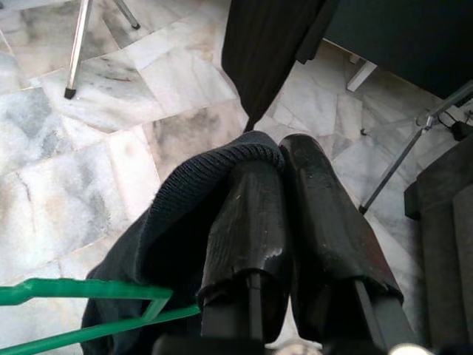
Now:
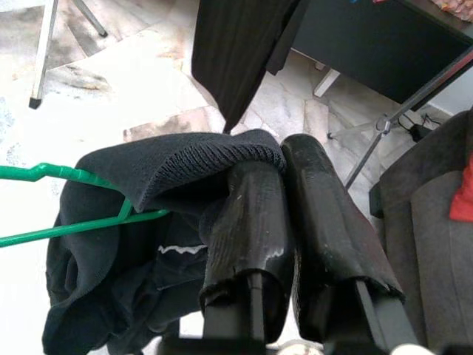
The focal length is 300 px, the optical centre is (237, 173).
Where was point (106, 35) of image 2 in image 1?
[138, 27]
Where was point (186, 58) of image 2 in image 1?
[216, 50]
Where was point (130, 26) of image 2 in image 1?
[162, 19]
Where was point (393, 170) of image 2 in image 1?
[432, 170]
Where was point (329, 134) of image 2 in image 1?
[363, 131]
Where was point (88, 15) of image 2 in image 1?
[122, 7]
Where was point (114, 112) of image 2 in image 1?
[144, 103]
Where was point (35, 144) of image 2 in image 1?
[69, 133]
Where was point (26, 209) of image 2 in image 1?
[60, 196]
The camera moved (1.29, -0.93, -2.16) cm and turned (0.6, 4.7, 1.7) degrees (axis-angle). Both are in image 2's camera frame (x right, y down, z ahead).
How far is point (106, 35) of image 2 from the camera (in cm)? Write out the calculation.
Same point in image 1: (138, 27)
Lens distortion: small
With the camera's turn undone = (138, 27) rotated by (-0.6, -4.7, -1.7) degrees = (106, 30)
Shift in y = 30 − 35 = -5 px, too small to triangulate
Depth ≈ 122.4 cm
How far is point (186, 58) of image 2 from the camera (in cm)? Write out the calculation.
Same point in image 1: (216, 50)
Lens distortion: small
With the camera's turn undone = (216, 50) rotated by (-0.6, -4.7, -1.7) degrees = (188, 54)
Shift in y = 54 − 58 = -4 px, too small to triangulate
Depth ≈ 133.7 cm
